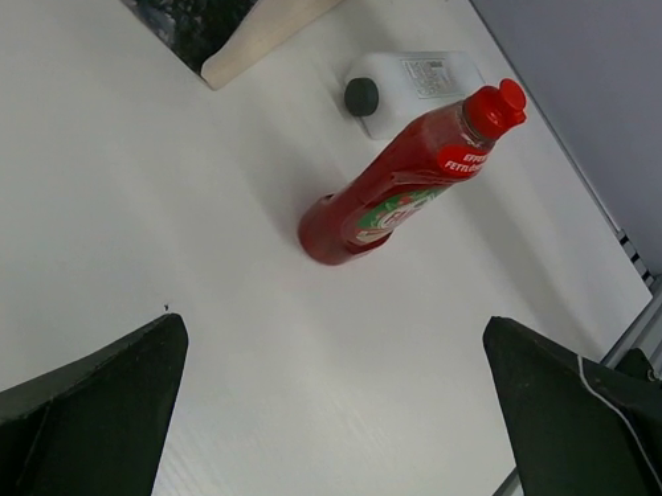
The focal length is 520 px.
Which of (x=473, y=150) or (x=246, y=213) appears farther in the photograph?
(x=246, y=213)

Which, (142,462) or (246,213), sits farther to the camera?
(246,213)

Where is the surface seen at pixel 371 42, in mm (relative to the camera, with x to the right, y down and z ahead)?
(45, -228, 579)

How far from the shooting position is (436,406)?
0.435 meters

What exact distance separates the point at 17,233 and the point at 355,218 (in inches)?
8.63

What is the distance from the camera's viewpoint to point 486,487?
1.409 ft

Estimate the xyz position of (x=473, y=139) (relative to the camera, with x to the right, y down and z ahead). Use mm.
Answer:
(85, -65, 308)

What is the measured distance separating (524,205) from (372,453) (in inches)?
14.24

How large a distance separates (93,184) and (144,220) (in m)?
0.042

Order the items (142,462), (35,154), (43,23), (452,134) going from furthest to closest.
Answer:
1. (43,23)
2. (35,154)
3. (452,134)
4. (142,462)

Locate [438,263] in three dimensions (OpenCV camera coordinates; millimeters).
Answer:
(105, 16, 501)

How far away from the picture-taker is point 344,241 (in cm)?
39.8

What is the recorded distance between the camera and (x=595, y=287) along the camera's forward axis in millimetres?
621

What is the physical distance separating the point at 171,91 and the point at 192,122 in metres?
0.030

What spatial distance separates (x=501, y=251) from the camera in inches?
21.83

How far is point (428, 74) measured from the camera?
1.738ft

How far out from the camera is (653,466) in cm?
7.0

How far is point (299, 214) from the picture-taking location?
440 millimetres

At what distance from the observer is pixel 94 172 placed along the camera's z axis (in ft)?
1.204

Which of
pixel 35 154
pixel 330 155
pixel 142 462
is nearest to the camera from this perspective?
pixel 142 462

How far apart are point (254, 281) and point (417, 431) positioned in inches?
7.15

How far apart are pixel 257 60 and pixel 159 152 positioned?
0.473 feet

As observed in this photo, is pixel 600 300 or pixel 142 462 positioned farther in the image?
pixel 600 300
